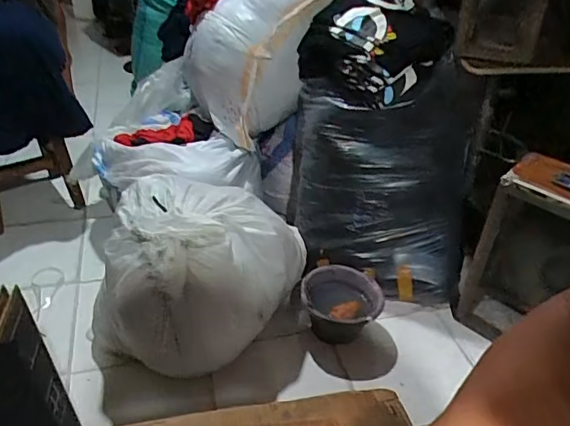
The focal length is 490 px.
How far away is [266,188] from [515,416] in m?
1.778

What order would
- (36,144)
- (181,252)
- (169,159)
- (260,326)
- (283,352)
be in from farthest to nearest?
(36,144) > (169,159) > (283,352) > (260,326) > (181,252)

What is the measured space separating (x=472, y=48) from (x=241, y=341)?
121.6cm

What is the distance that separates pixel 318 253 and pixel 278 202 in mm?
448

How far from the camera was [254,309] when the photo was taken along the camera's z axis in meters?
1.389

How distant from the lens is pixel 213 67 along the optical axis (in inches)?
74.91

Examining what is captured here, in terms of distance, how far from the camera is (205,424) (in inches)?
21.30

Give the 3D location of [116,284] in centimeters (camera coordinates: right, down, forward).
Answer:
(-46.8, 19.8, 137.7)

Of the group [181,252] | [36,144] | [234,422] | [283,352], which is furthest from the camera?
[36,144]

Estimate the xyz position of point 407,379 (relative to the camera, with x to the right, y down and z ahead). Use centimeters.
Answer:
(37.7, 51.5, 152.2)

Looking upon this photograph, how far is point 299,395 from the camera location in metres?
1.435

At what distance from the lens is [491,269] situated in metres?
1.627

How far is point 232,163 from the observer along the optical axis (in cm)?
188.2

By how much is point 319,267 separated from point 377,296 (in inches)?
8.57

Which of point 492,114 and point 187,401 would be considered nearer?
point 187,401

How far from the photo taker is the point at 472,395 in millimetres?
374

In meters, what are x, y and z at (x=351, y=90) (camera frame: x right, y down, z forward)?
(0.214, -0.394, 1.584)

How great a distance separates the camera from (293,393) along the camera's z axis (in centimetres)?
144.4

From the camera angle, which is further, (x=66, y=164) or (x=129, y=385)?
(x=66, y=164)

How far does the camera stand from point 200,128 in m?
2.061

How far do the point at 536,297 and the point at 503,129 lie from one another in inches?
25.93

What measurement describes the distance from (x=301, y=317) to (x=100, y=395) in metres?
0.668
